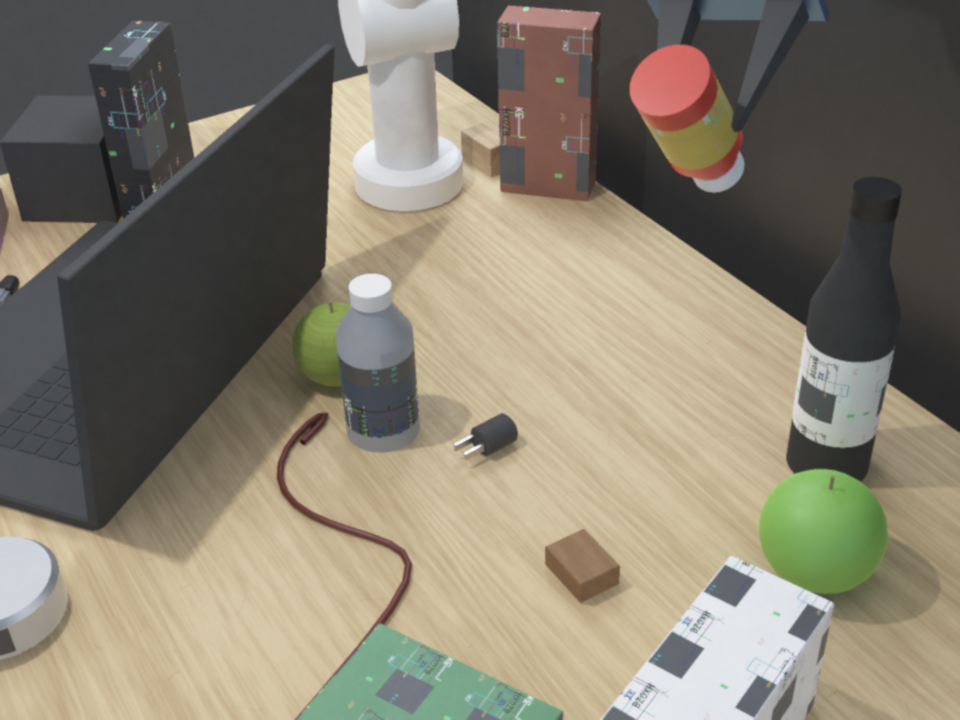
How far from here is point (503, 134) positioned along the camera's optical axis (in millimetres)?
1240

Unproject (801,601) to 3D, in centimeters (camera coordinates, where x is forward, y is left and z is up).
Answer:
(72.2, -18.1, -13.6)

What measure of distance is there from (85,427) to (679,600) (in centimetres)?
40.7

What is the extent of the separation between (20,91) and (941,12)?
8.721 feet

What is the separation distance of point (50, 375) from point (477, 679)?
49.3cm

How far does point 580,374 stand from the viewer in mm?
1042

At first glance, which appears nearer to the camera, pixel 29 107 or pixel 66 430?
pixel 66 430

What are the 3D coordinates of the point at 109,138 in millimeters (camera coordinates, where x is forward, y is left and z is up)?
(1183, 342, 204)

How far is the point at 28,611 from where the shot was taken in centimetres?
81.0

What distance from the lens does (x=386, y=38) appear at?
3.769 ft

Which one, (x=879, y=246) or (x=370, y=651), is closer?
(x=370, y=651)

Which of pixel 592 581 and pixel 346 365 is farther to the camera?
pixel 346 365

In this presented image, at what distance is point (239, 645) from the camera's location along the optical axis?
0.826 meters

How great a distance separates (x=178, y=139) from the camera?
1.252 meters

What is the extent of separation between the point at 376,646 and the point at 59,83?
2.714 metres

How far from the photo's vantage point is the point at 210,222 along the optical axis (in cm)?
91.6

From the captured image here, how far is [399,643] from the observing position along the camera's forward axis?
75.4 centimetres

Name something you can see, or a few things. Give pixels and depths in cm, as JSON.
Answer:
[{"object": "box", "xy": [548, 101], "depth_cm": 120.6}]
